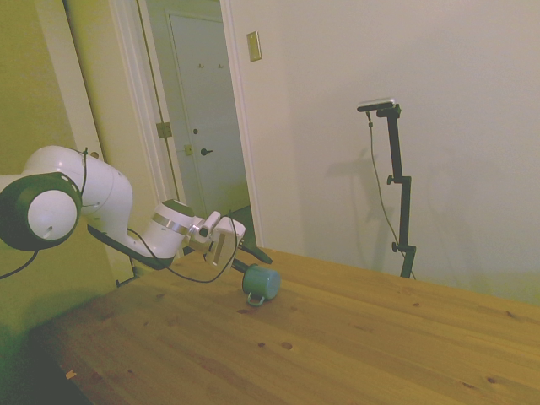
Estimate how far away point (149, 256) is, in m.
0.79
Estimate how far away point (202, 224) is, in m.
0.91
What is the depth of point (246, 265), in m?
0.95
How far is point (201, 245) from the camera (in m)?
0.90
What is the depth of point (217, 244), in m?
0.91
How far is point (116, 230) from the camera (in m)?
0.67
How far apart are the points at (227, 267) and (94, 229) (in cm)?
39.5
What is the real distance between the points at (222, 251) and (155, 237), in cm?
19.0
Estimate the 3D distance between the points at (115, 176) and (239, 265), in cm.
43.9
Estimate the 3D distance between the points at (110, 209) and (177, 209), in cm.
20.2
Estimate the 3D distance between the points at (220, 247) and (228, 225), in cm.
9.0
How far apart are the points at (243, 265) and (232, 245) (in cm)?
8.9
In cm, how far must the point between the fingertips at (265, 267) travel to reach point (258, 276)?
3.6
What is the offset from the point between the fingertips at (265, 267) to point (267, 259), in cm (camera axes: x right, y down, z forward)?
0.5, -2.9, -3.0
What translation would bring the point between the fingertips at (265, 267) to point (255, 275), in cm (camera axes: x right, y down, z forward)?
-2.9, 2.5, 1.8
